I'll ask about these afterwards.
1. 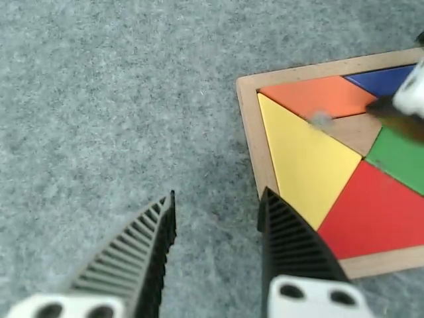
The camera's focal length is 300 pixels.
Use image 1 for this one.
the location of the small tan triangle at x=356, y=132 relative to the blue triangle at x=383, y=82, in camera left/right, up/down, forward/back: 2.0 centimetres left, 3.0 centimetres down and 0.9 centimetres back
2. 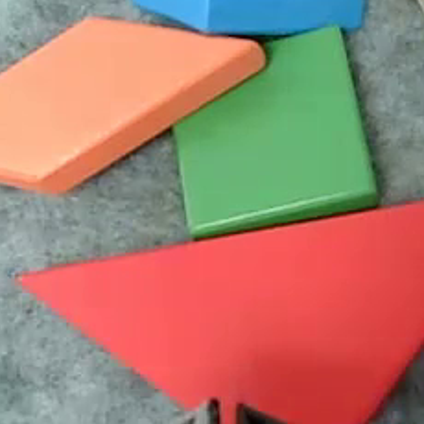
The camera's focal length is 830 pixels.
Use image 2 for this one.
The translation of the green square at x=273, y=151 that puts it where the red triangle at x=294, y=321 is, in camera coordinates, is 0.4 centimetres right, 3.3 centimetres down and 1.2 centimetres back.
